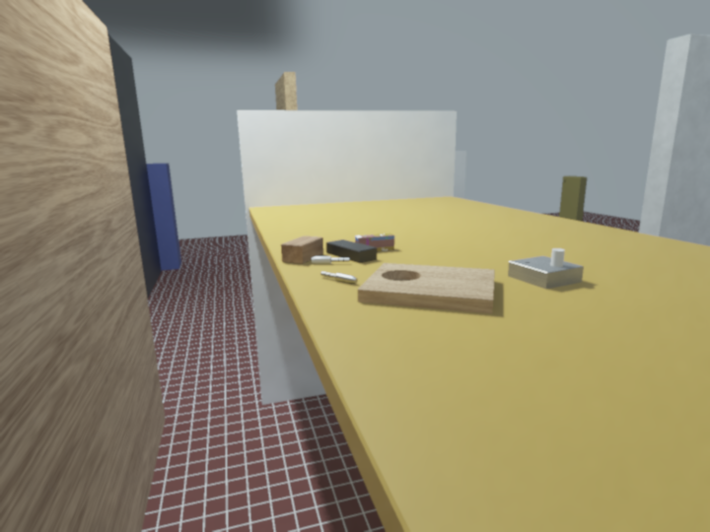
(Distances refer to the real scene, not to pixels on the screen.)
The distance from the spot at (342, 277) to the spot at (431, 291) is 13.8 cm.
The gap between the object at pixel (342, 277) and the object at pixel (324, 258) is 6.6 cm.
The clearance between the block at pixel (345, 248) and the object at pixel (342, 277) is 8.7 cm.
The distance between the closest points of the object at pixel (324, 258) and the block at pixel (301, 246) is 1.2 cm.
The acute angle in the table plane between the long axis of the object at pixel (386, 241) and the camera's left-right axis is 16 degrees.
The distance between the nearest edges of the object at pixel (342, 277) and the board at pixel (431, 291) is 2.1 cm.
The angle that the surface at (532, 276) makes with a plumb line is 0 degrees.
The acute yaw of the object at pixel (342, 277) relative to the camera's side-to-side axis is 39 degrees.
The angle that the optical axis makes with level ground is 15 degrees.
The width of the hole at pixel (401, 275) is 5.2 cm.
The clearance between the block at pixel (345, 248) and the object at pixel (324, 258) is 1.0 cm.
